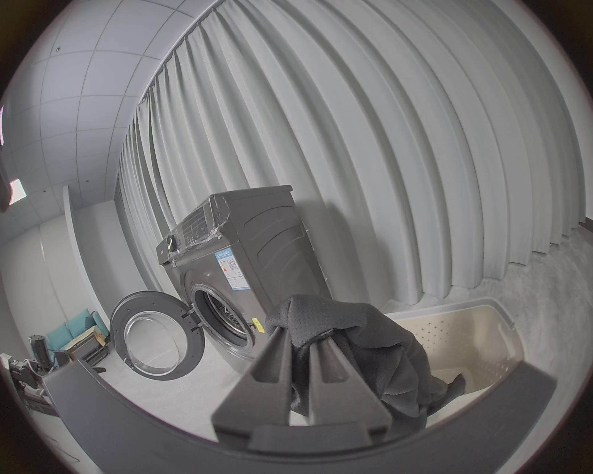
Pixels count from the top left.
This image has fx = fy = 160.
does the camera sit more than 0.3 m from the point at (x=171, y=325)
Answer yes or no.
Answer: Yes.
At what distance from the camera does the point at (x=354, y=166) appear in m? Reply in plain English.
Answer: Somewhere near 0.750 m.
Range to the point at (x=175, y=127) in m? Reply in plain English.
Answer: Roughly 1.019 m from the viewpoint.
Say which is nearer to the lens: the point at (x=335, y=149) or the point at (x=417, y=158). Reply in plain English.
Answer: The point at (x=417, y=158), it seems.
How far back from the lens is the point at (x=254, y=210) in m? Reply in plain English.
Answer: Approximately 0.449 m.
